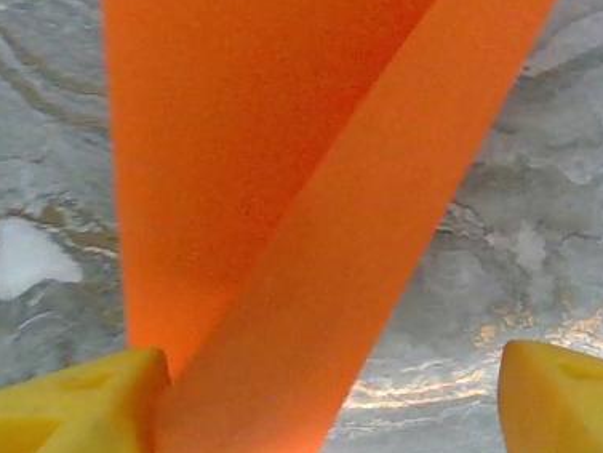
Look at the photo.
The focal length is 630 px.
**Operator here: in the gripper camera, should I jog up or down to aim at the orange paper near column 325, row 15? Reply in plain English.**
It's up.

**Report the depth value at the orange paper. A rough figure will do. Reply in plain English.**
Estimated at 11 cm.

